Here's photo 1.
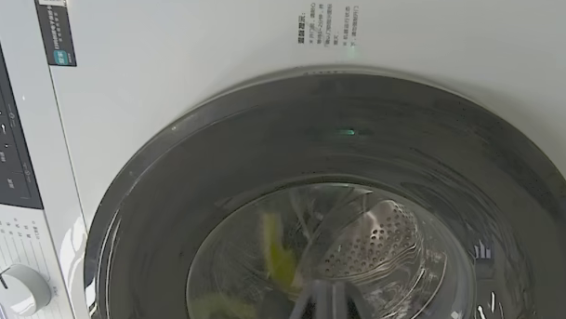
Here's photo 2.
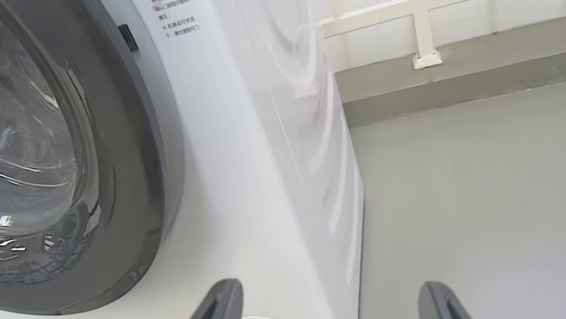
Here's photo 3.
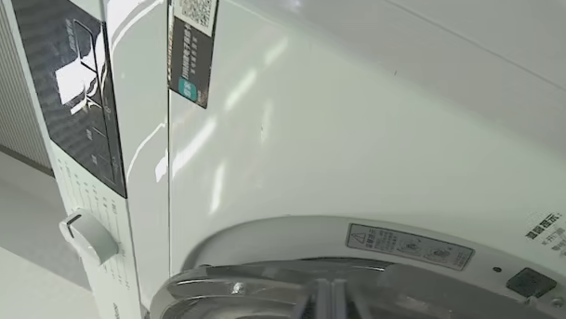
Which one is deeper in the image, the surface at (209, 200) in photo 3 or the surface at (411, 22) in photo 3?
I'd go with the surface at (209, 200) in photo 3.

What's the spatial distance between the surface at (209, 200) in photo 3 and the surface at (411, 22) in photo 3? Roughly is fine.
Best guess: 17 cm.

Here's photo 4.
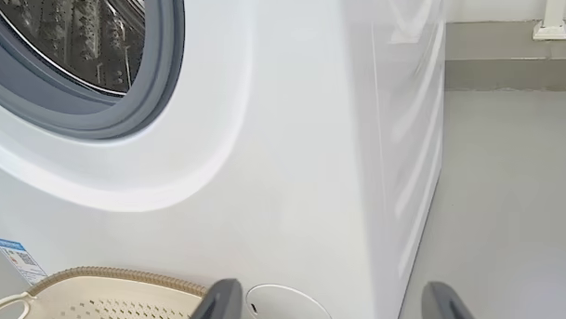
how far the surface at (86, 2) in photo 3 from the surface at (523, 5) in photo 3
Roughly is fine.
23 cm or so.

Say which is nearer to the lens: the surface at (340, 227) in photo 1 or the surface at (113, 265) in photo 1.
The closer one is the surface at (113, 265) in photo 1.

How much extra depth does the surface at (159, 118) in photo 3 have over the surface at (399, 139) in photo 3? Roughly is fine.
6 cm farther.

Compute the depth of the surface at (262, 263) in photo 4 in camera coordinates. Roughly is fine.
That's 48 cm.

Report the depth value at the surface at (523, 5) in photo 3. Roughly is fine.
I'd estimate 26 cm.

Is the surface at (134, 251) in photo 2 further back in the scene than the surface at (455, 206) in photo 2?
no

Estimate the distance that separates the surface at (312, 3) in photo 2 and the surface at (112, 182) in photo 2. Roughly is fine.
roughly 47 cm

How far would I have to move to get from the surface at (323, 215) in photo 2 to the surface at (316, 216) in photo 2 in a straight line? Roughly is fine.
It's about 4 cm.

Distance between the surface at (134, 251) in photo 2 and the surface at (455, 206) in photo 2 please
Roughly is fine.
About 60 cm.

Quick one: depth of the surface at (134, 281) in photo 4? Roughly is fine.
About 55 cm.

